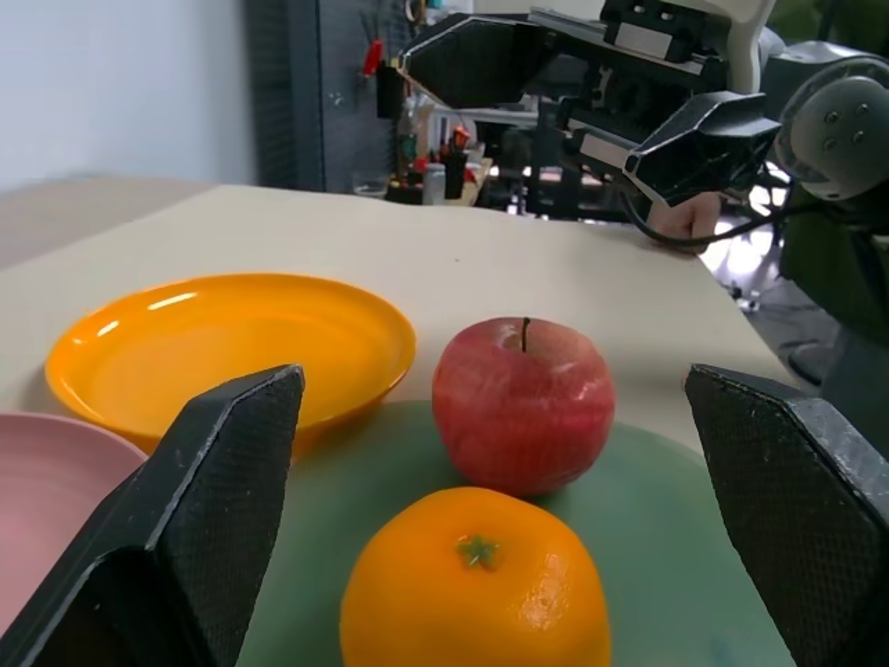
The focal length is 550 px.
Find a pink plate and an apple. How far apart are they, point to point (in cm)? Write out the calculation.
Pink plate: pixel (63, 464), depth ≈ 21.4 cm
Apple: pixel (522, 389), depth ≈ 20.8 cm
Gap across the image ≈ 18.3 cm
Depth gap = 21.4 − 20.8 = 0.6 cm
Straight-line distance = √(gap across the image² + depth gap²) = √(18.3² + 0.6²) = 18.3 cm
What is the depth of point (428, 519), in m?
0.154
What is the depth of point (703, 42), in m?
0.175
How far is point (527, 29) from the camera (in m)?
0.193
